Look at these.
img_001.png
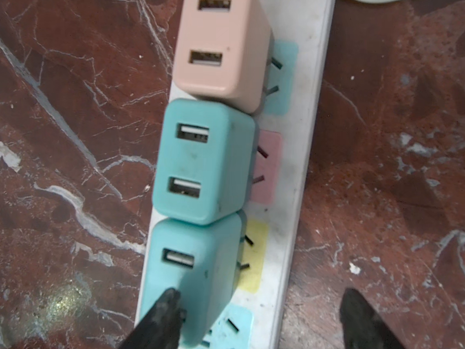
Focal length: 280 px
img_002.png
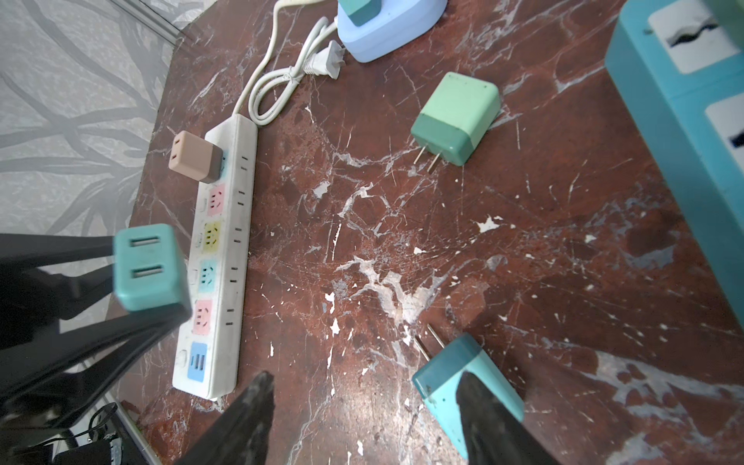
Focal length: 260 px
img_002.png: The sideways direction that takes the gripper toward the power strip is left.
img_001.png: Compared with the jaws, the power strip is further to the right in the image.
